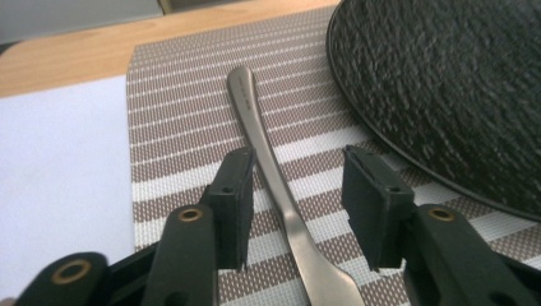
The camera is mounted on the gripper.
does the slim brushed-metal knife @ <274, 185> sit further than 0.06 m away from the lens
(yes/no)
yes
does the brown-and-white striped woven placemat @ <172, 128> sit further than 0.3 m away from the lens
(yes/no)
no
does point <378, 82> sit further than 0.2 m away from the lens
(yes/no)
no
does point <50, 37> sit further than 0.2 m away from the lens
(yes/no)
yes
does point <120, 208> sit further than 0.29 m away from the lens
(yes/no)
no
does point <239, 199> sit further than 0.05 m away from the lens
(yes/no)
yes
